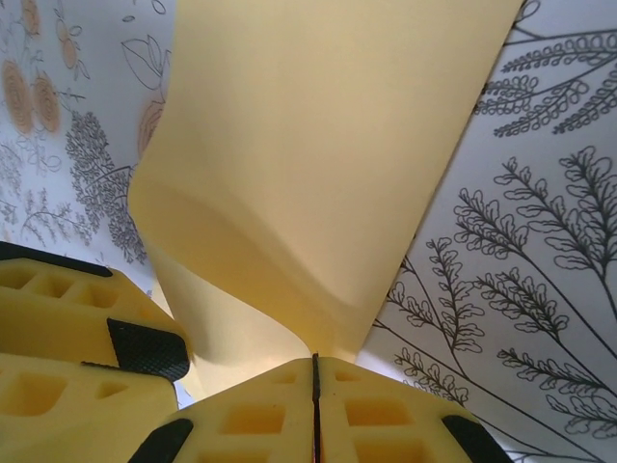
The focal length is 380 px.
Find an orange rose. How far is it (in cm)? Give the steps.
Location: (43, 95)
Edges: (40, 76), (51, 131)
Size in the image = √((51 - 40)² + (131 - 76)²) = 56 px
Actual size ≈ 2.6 cm
Depth = focal length · actual size / size in the image = 380 · 2.6 / 56 = 17.6 cm
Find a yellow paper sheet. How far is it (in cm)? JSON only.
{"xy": [315, 115], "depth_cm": 9.2}
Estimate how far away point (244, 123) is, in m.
0.107
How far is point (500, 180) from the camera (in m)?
0.071
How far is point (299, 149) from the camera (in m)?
0.098
